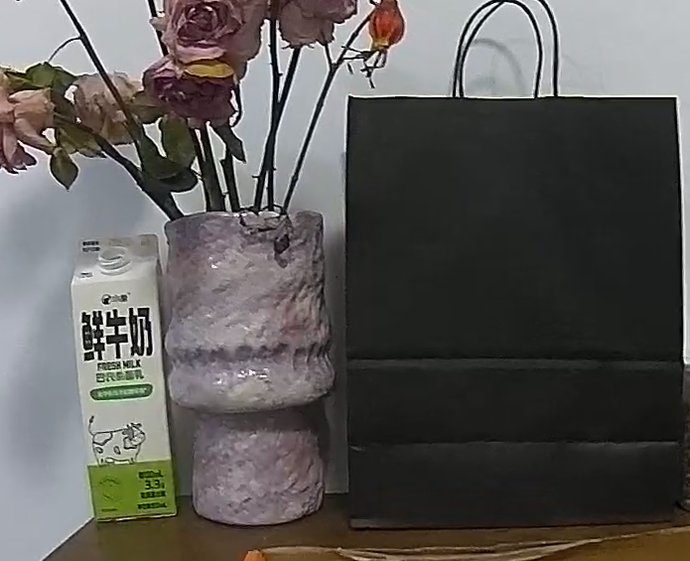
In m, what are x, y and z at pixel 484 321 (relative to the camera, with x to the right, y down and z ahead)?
(0.101, 0.028, 0.530)

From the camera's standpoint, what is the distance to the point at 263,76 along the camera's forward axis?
0.59m

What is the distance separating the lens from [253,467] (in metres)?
0.55

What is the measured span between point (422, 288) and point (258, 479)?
0.19 meters

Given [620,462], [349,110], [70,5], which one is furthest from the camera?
[70,5]

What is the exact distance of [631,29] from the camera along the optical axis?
62.0 cm

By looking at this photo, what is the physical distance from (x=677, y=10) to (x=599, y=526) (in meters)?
0.47

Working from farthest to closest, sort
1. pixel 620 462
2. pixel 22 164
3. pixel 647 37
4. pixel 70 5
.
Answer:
pixel 70 5
pixel 647 37
pixel 620 462
pixel 22 164

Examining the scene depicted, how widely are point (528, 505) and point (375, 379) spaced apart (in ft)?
0.48

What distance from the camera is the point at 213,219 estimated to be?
534 millimetres

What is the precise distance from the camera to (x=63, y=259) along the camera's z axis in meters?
0.68

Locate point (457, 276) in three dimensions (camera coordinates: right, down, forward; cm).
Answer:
(8.0, -0.4, 53.4)

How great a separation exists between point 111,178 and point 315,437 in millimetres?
314

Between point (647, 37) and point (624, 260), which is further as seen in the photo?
point (647, 37)

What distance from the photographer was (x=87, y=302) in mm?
570

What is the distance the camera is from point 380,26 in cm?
43.5

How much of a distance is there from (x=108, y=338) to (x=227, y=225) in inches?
5.40

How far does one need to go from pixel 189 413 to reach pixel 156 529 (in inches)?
3.91

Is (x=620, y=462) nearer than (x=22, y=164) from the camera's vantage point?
No

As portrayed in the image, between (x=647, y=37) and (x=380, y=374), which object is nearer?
(x=380, y=374)

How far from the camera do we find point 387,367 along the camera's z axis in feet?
1.76

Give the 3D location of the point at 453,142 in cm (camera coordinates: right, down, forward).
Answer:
(7.7, -10.3, 53.8)

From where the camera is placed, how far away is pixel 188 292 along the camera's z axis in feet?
1.79
